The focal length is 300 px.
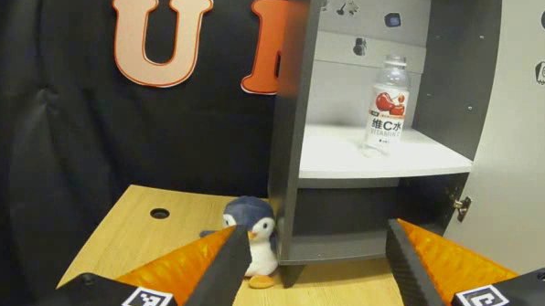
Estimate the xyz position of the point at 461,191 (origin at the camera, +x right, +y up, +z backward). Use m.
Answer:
(0.359, -0.104, -0.485)

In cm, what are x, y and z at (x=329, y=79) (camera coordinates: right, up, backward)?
(13.3, 19.3, -65.5)

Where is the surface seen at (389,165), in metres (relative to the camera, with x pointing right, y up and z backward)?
(0.188, -0.029, -0.452)

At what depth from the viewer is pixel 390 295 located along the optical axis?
1.743 feet

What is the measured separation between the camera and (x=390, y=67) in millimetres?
443

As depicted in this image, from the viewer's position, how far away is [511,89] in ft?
1.166

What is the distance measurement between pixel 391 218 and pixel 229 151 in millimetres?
519

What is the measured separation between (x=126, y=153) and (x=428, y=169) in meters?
0.885

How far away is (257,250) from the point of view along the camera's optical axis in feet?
1.815

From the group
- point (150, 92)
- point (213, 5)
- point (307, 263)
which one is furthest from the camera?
point (150, 92)

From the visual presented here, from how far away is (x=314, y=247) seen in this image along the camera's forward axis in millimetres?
526

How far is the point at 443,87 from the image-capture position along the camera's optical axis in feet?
1.852

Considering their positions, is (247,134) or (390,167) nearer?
(390,167)

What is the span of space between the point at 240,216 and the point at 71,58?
759 mm

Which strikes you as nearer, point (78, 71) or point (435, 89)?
point (435, 89)

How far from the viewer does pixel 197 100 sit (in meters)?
0.826

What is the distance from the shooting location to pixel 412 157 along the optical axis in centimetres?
49.1

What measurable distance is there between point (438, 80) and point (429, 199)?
1.046 ft

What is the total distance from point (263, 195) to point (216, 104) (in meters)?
0.371

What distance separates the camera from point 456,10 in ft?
1.585

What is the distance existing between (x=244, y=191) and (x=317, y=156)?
1.750 feet

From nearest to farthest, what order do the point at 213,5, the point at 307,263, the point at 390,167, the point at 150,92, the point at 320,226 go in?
the point at 390,167, the point at 307,263, the point at 320,226, the point at 213,5, the point at 150,92
